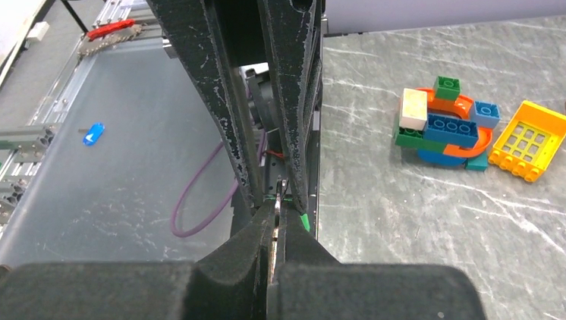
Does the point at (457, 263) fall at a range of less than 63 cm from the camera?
Yes
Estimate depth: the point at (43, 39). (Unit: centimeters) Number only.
236.1
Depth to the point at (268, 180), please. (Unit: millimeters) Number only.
494
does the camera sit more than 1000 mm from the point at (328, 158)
No
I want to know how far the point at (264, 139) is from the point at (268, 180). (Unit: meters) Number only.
0.062
